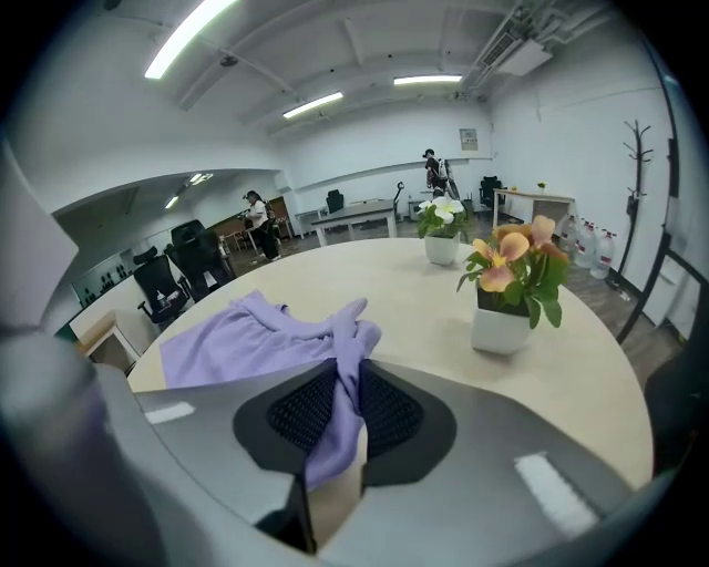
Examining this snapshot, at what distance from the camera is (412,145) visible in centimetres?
332.3

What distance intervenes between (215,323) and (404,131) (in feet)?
16.098

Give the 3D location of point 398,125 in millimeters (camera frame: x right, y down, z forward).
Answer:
(1131, -3675, 3140)

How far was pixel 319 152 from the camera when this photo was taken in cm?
386.5

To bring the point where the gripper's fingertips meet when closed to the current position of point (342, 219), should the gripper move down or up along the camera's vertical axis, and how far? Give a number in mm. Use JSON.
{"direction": "up", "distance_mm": 591}

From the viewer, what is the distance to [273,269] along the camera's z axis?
57.4cm

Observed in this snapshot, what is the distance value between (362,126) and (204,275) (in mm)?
4559

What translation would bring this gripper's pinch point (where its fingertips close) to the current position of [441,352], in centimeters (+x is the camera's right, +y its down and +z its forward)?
(11.6, 3.8, 7.3)

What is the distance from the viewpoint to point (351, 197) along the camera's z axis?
4.405 m

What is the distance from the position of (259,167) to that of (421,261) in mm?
4641

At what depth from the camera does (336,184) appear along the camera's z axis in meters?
4.308

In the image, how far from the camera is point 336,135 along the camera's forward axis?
356.1 cm

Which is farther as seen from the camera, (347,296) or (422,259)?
(422,259)

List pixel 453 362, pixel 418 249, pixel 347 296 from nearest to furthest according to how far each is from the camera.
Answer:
pixel 453 362
pixel 347 296
pixel 418 249

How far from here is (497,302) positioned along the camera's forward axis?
0.447 feet

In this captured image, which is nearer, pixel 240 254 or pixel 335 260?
pixel 335 260

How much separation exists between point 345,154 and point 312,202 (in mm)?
1651

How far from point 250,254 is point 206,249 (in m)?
3.738

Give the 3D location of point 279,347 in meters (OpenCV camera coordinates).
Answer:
(-0.092, 0.089, 0.198)

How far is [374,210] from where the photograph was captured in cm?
140.7

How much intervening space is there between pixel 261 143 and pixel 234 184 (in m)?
2.237

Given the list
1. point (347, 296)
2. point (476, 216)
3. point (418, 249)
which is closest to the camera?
point (347, 296)

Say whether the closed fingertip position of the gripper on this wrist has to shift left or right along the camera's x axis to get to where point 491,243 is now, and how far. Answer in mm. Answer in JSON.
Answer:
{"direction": "right", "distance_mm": 152}

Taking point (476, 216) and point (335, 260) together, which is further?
point (476, 216)

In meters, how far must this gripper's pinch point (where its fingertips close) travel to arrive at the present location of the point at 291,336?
0.129

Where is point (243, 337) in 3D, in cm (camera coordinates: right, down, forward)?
(-16.5, 9.1, 22.3)

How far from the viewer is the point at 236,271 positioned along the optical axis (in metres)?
3.437
